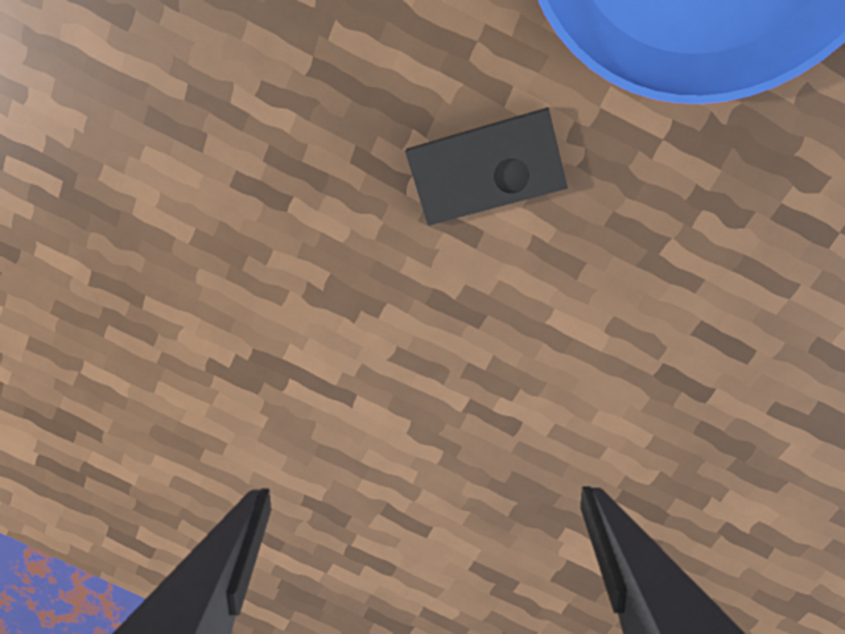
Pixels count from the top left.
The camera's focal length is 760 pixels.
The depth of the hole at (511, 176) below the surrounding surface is 4 mm.
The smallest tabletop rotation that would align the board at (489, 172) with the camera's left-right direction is 17 deg.
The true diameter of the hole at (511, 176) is 21 mm.
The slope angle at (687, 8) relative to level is 0 deg.
